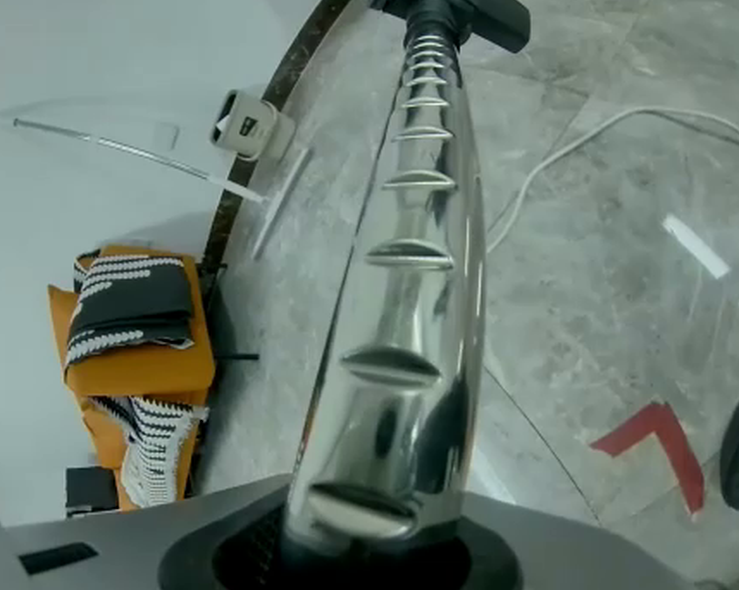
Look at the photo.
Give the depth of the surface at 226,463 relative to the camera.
Its depth is about 926 mm.
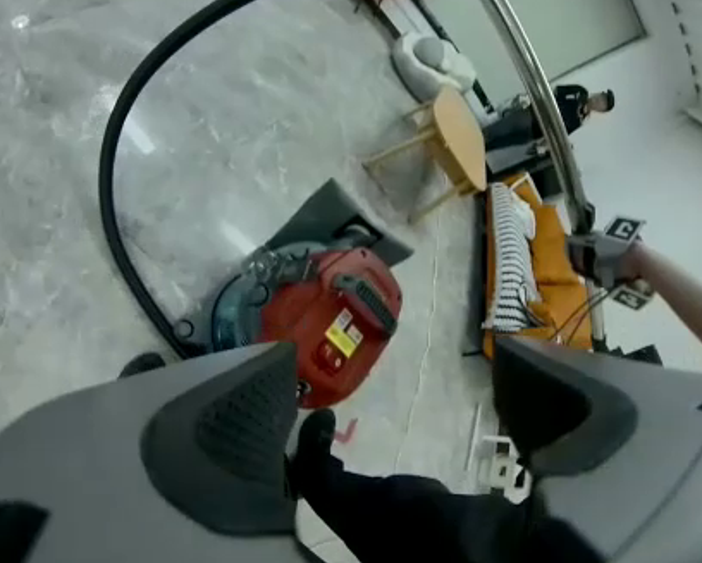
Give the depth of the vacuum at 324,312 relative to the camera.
Its depth is about 416 mm.
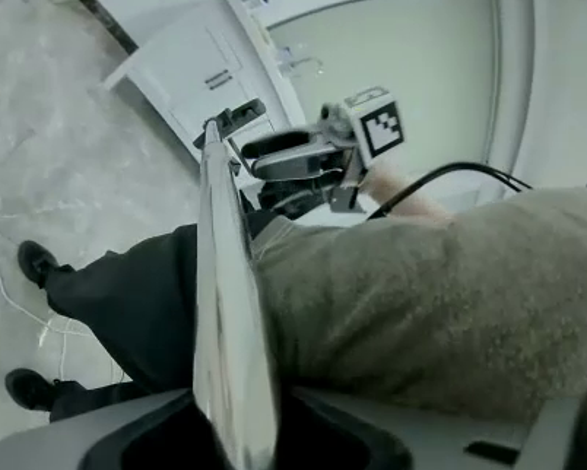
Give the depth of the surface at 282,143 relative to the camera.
Its depth is about 298 mm.
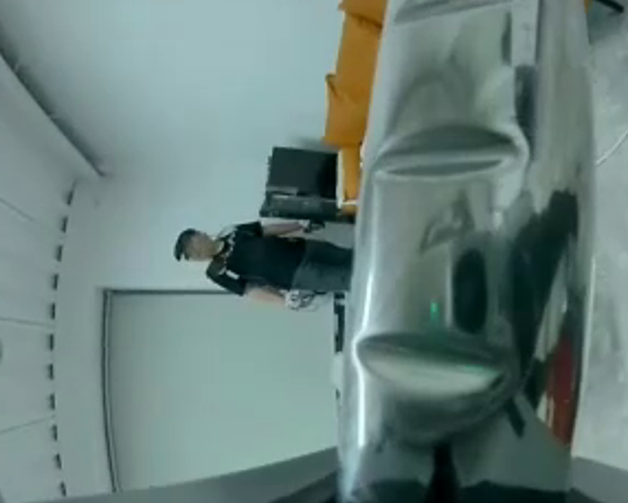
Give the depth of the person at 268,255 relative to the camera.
Its depth is about 2253 mm.
